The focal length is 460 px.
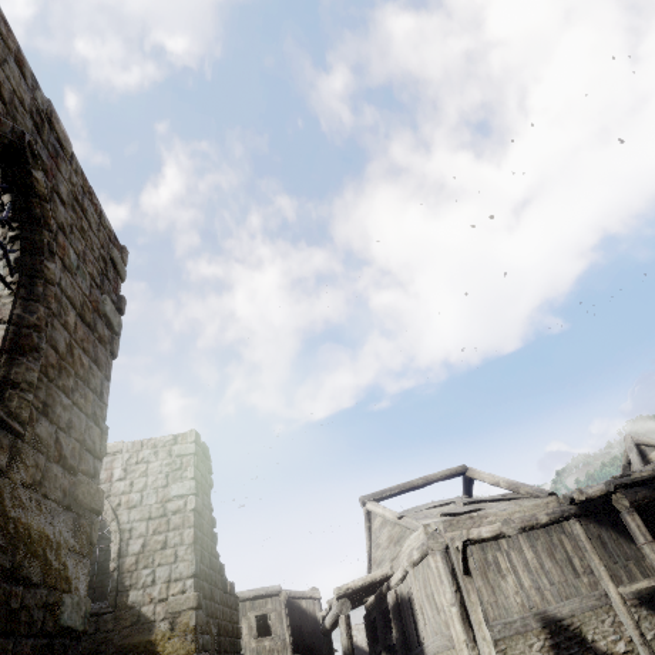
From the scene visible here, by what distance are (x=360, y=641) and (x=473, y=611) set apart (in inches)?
919

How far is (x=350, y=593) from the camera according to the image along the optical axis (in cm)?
1633

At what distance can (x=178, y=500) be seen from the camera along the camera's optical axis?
41.8 feet

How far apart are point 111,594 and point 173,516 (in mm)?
2231

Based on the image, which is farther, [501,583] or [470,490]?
[470,490]

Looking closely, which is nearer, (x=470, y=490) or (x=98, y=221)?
(x=98, y=221)

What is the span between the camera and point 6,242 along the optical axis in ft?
18.0

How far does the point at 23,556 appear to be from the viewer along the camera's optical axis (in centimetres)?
426

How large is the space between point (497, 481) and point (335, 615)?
26.2 feet

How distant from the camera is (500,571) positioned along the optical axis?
13.0 meters

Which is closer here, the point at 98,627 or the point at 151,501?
the point at 98,627

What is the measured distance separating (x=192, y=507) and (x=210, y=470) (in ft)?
7.62

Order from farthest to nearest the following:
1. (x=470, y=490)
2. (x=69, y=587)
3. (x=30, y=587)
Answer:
(x=470, y=490) > (x=69, y=587) > (x=30, y=587)

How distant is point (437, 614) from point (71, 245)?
13270 mm

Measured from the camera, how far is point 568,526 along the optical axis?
14.3 meters

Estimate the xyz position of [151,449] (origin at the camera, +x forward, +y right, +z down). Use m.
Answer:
(13.65, -5.26, 3.68)

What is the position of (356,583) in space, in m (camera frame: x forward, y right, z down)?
(16.56, 1.10, 9.54)

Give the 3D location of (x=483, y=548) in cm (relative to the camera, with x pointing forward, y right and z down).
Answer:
(1345, 474, 674)

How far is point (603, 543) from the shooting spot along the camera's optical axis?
45.9 feet

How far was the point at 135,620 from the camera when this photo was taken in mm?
11041

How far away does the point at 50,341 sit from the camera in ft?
17.8

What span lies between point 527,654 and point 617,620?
3.11 metres

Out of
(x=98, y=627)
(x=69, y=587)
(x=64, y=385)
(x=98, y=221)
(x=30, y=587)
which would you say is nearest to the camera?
(x=30, y=587)
